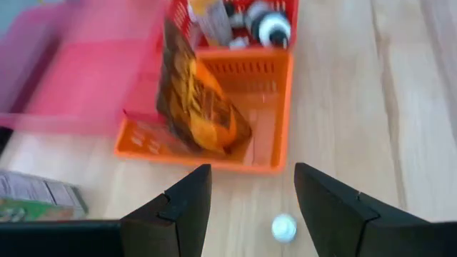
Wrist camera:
the white cap at x=284, y=223 width, estimated (metres): 0.019
the small bottle at x=219, y=31 z distance from camera (metres): 0.266
